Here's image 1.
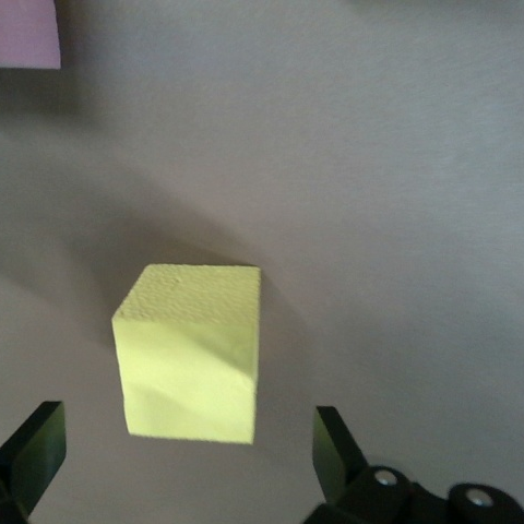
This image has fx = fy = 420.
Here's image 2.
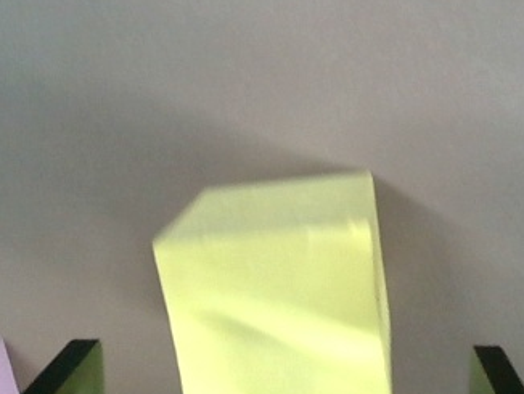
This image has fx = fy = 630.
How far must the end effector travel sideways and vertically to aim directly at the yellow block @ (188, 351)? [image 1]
Left 0.0 inches; up 1.0 inches
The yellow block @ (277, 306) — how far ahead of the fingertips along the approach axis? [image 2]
Roughly 0.7 inches
